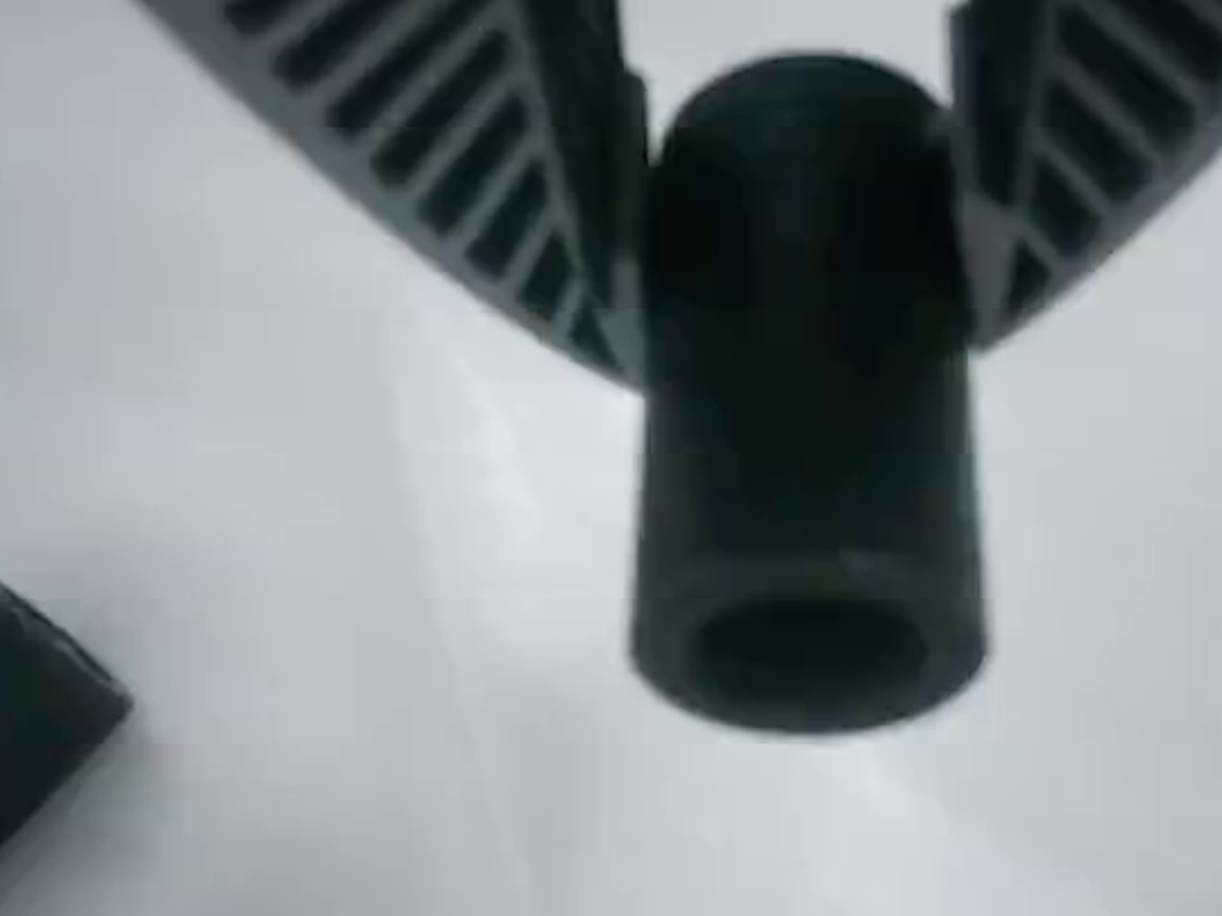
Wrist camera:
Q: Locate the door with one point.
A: I'd need a view that shows the door, and this one doesn't.
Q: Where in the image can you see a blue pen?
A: I don't see any blue pen in this image.
